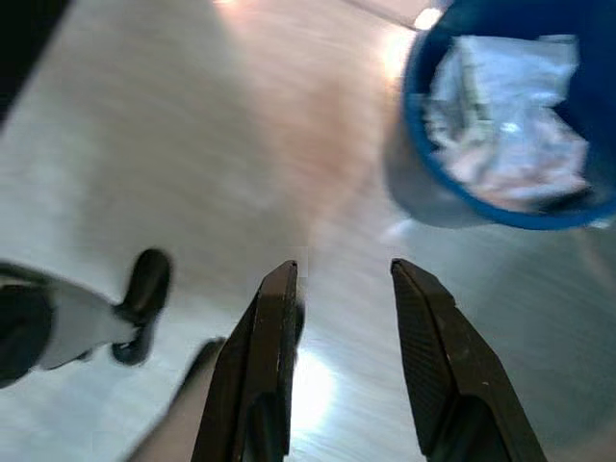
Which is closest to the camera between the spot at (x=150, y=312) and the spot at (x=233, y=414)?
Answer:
It looks like the spot at (x=233, y=414) is nearer.
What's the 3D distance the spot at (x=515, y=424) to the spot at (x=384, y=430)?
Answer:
Straight line: 608 millimetres.
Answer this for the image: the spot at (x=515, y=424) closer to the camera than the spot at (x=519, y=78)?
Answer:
yes
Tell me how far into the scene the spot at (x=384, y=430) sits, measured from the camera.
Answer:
I'd estimate 594 millimetres.
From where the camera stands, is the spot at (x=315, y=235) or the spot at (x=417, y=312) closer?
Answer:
The spot at (x=417, y=312) is closer.
